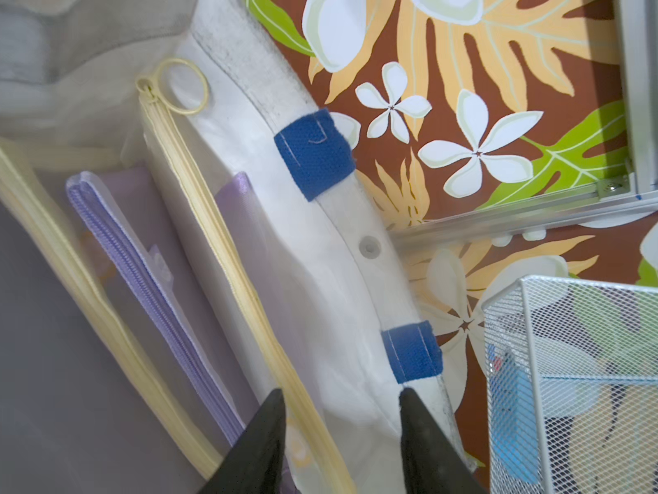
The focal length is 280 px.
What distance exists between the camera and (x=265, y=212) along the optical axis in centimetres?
18.3

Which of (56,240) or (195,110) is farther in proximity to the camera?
(195,110)

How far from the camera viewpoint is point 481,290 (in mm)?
376

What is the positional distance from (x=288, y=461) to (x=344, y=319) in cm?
9.6

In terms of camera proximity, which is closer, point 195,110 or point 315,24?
point 195,110

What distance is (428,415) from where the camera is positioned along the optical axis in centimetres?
7.8

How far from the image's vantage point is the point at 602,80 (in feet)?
0.836

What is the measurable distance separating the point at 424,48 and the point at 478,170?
16.6 centimetres

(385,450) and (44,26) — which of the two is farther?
(385,450)

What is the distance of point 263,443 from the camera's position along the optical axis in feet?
0.230

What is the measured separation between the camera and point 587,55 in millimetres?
247

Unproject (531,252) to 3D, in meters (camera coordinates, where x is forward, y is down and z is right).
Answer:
(0.361, 0.007, 0.275)

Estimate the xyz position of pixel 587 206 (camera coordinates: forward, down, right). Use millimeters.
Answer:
(320, -46, 315)

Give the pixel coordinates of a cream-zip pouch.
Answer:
[227,257]

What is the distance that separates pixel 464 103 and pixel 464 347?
0.911 feet

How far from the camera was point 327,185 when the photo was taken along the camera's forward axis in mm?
159

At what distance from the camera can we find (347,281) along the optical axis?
0.652 feet

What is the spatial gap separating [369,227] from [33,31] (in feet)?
0.487
